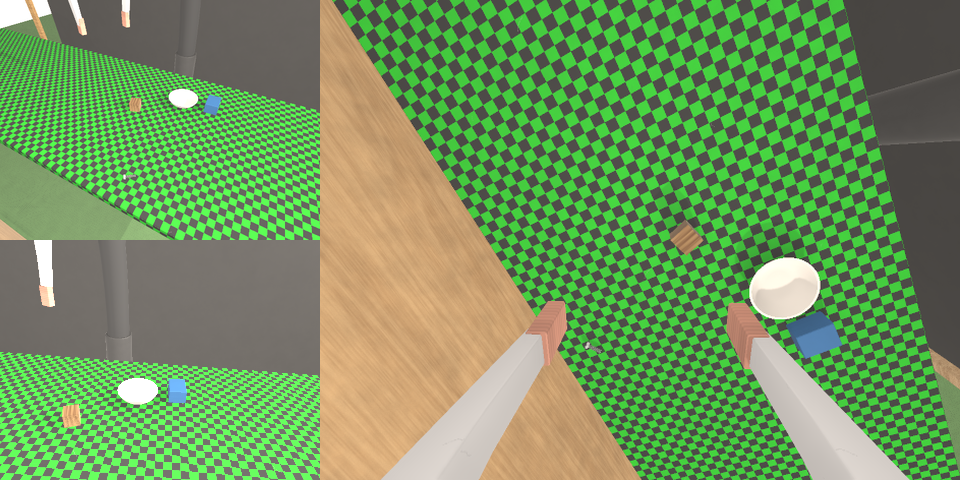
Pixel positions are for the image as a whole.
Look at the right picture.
**Question:** i need the depth for the block @ (814,335)
Measure in inches. A rough figure will do.
**Answer:** ~14 inches

**Question:** hey which is further back, the bolt @ (591,347) or the cube @ (686,237)
**Answer:** The bolt

**Question:** Checking: how far is point (326,30) from the bolt @ (591,347) in inches? A rough figure will do.
**Answer:** ~28 inches

**Question:** Which of these is closer to the viewer: the bowl @ (784,288) or point (899,422)?
**Answer:** The bowl @ (784,288)

**Question:** Let me know the depth of point (927,416). Measure in inches. A rough figure will do.
**Answer:** ~17 inches

**Question:** How far back from the lens is point (377,21) in inches? A rough figure will do.
**Answer:** ~12 inches

